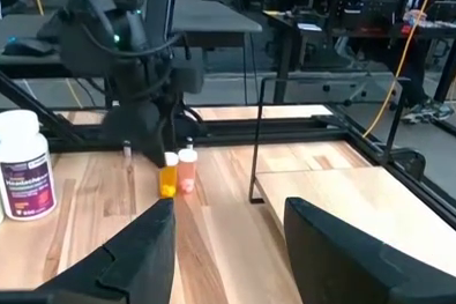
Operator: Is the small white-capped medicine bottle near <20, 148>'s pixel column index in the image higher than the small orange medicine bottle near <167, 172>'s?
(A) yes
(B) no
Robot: (B)
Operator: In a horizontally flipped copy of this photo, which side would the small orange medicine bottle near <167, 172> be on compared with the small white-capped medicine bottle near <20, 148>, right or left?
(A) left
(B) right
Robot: (A)
